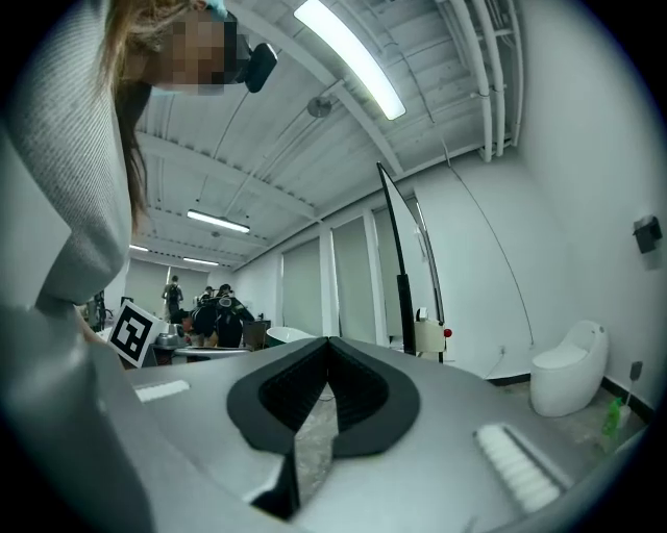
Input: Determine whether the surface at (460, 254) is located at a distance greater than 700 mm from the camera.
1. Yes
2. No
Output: 1. Yes
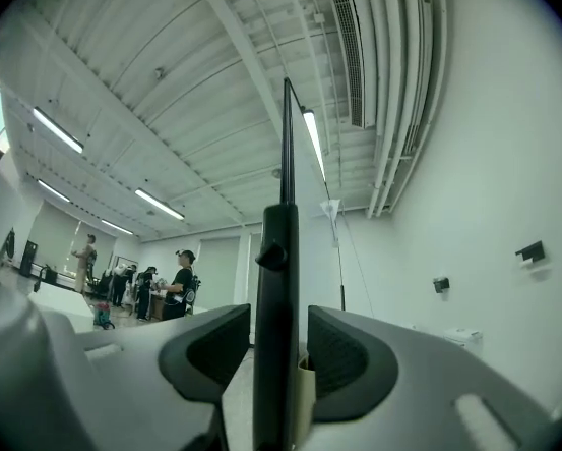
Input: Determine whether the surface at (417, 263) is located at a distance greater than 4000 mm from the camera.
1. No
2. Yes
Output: 1. No
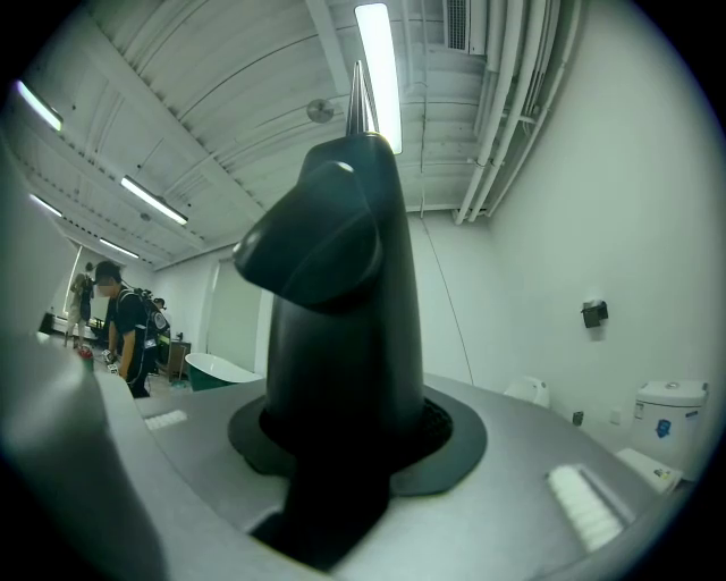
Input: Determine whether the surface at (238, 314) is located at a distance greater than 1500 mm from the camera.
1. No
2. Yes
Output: 2. Yes
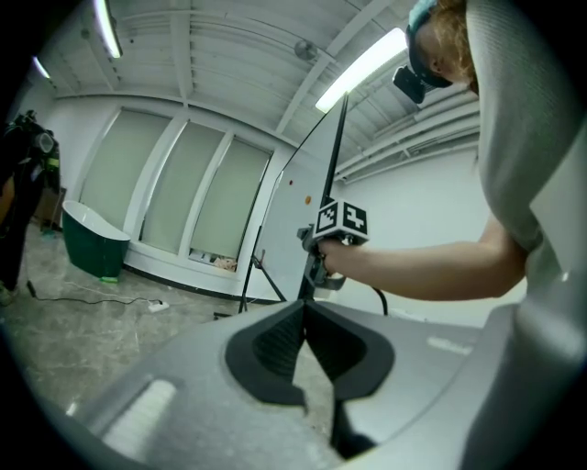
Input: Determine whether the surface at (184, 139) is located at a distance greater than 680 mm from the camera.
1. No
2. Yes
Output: 2. Yes
